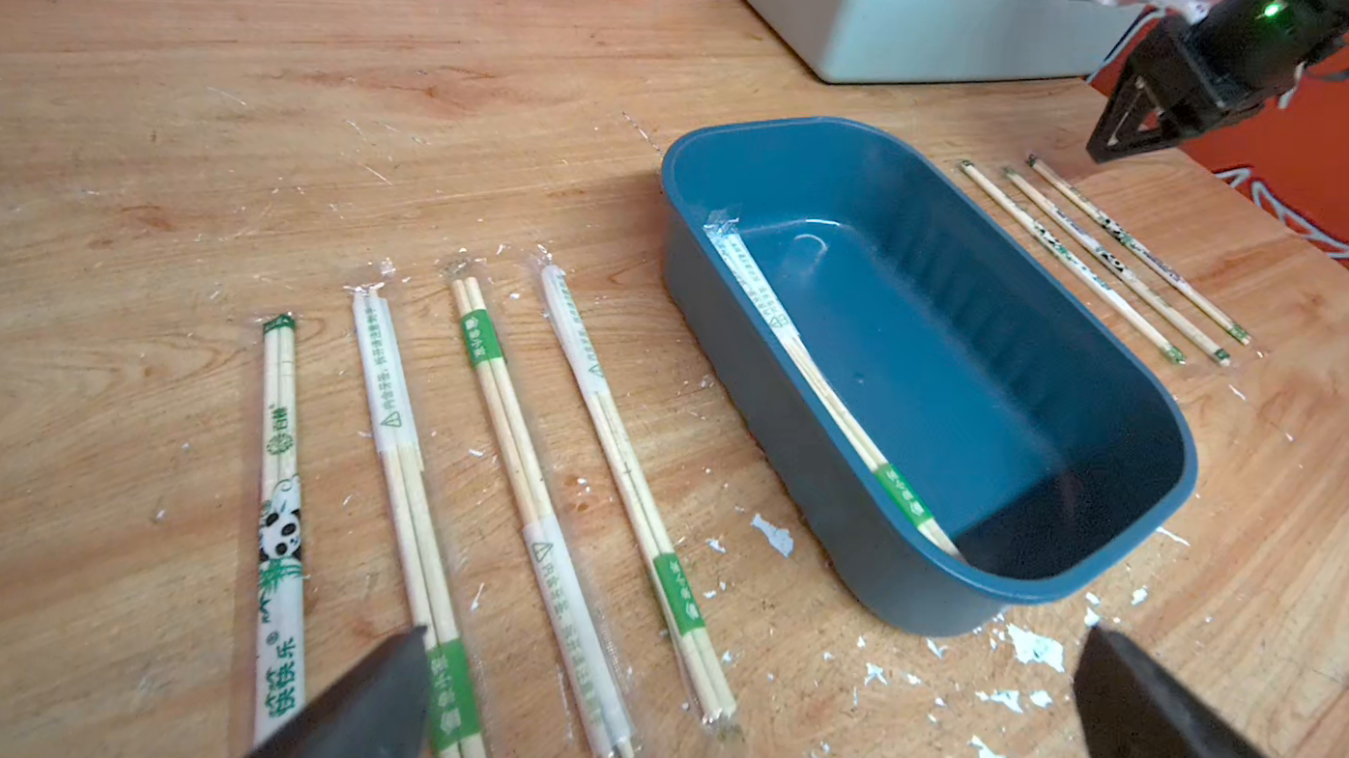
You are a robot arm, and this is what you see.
1. How long does the blue storage box measure from end to end (cm)? Return JSON.
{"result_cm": 24.9}
2. Range to the blue storage box (cm)? Return JSON.
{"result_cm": 32.0}
